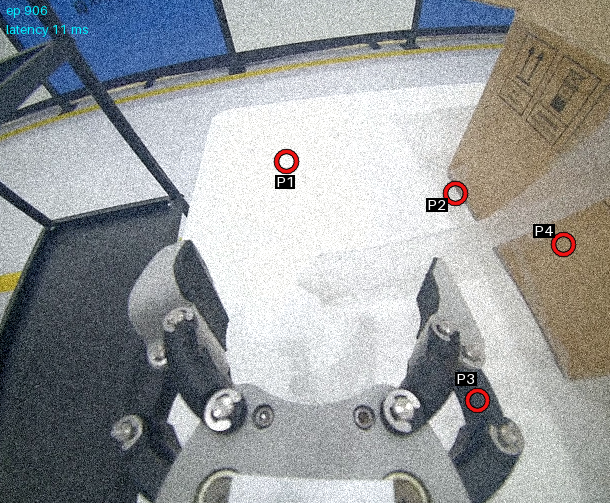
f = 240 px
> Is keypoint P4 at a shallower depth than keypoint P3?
no
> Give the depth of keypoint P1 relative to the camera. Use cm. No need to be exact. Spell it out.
thirty-three centimetres
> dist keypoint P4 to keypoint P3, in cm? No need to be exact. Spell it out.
seventeen centimetres
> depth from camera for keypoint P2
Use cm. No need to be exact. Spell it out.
twenty-seven centimetres
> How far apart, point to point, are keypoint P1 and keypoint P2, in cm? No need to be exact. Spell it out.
twenty-two centimetres
